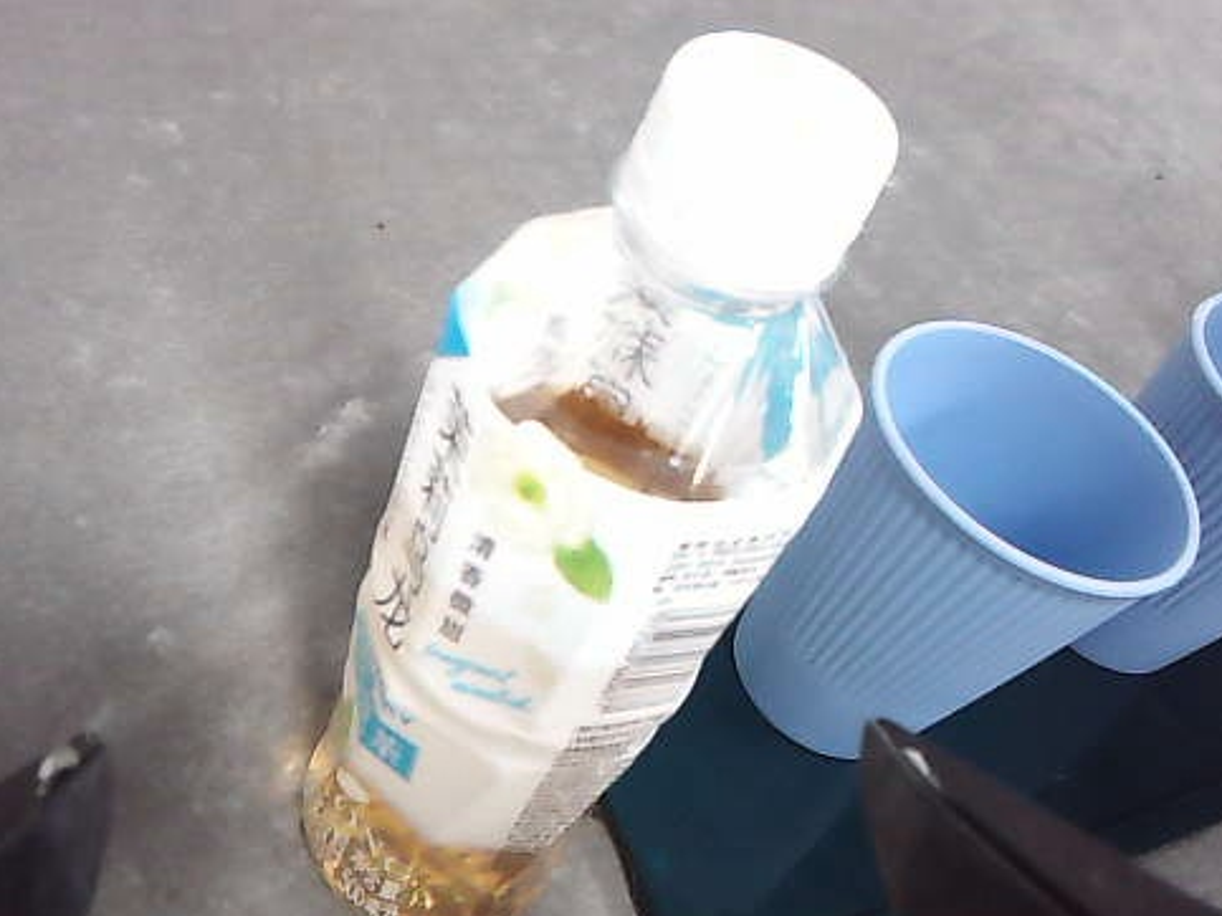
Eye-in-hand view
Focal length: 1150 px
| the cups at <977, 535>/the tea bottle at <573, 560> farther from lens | cups |
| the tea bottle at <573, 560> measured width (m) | 0.057 |
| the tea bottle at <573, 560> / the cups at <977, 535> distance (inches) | 5.0 |
